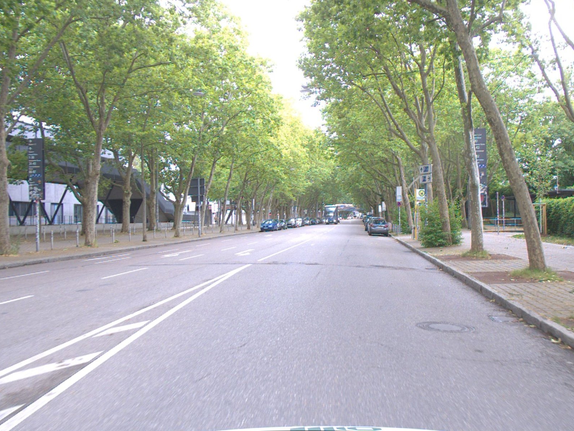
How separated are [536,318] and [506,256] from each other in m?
12.4

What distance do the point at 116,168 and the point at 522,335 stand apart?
5767cm

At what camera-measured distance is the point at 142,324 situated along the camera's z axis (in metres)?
8.10

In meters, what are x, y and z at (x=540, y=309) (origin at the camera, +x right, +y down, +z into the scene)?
(4.09, 1.45, 9.21)

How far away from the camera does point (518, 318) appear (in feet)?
31.0

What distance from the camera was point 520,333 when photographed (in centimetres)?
811

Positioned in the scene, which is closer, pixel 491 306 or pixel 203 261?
pixel 491 306

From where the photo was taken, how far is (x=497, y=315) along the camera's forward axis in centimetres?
975

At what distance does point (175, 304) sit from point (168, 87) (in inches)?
1053

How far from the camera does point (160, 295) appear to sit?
11028 mm

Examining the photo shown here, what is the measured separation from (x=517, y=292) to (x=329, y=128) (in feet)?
133

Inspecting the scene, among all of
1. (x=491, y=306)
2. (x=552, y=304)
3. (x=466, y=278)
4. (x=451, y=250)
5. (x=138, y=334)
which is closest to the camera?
(x=138, y=334)

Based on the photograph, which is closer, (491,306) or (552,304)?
(552,304)

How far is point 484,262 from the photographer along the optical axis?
62.2ft

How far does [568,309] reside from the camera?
364 inches

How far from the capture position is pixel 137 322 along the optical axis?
8.21 meters

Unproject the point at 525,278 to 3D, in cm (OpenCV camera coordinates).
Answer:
(567, 143, 1358)

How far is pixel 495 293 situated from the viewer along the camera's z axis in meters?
11.6

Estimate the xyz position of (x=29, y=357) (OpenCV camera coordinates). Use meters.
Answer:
(-2.74, 1.44, 6.27)

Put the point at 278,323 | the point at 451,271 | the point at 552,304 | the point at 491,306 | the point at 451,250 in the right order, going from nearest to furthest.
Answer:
the point at 278,323 < the point at 552,304 < the point at 491,306 < the point at 451,271 < the point at 451,250

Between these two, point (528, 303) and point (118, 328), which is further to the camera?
point (528, 303)

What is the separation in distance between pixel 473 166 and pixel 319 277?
9.81m

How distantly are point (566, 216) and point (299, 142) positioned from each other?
45.0 m
